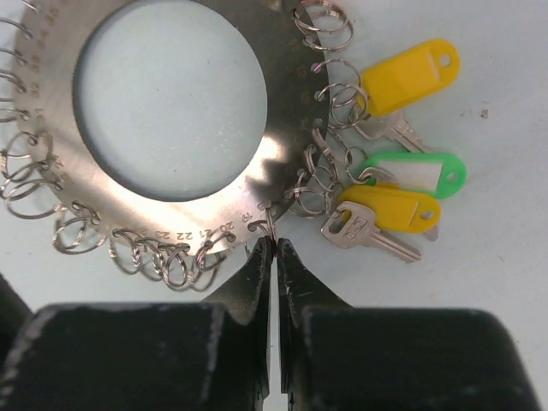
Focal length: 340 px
Question: If the gripper moves 4.2 in in the direction it points, is it still short of the top yellow-tagged key at x=425, y=68, or not?
[a] Yes
[b] No
Answer: b

Question: In this image, how far are the gripper's fingertips from the green tag?
[a] 2 in
[b] 6 in
[c] 3 in
Answer: c

Question: How far do I need to slide sideways to line up with the top yellow-tagged key at x=425, y=68?
[a] left: 3 in
[b] right: 3 in
Answer: b

Question: From the wrist camera view, is the silver key at x=360, y=230 on the gripper's left side?
[a] Yes
[b] No
Answer: b

